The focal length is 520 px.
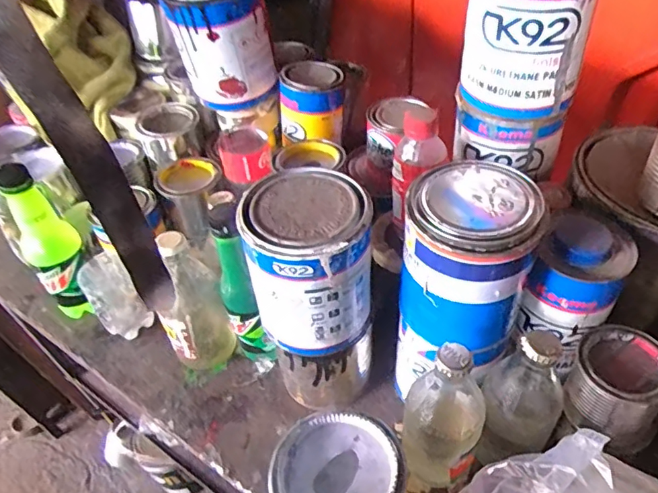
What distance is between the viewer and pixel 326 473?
1.285 ft

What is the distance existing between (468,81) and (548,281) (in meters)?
0.192

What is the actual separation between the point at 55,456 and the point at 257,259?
4.723ft

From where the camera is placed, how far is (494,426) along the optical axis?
16.56 inches

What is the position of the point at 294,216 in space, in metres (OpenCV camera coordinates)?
(-0.026, -0.023, 0.398)

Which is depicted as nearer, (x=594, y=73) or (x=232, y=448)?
(x=232, y=448)

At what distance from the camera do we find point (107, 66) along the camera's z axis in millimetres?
701

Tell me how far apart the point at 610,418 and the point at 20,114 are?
82.3 cm

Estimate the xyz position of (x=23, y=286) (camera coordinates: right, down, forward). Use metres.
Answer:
(-0.404, 0.053, 0.715)

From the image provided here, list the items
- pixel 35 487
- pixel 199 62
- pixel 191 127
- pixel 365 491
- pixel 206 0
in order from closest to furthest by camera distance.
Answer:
pixel 365 491 → pixel 206 0 → pixel 199 62 → pixel 191 127 → pixel 35 487

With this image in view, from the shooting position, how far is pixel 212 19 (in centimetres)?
52.1

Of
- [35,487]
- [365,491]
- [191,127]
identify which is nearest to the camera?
[365,491]

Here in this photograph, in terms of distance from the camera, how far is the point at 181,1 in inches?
20.16

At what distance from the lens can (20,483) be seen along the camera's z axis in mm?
1461

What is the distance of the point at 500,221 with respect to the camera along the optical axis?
1.165 feet

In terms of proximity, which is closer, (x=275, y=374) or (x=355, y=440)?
(x=355, y=440)

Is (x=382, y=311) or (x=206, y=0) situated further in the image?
(x=382, y=311)

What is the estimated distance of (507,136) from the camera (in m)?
0.466

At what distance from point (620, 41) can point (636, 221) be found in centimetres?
51.6

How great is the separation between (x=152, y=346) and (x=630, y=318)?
50.9 centimetres

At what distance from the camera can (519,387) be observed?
16.06 inches

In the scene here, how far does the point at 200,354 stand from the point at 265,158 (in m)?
0.220

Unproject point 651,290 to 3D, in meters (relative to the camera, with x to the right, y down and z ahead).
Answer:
(0.293, 0.040, 0.450)
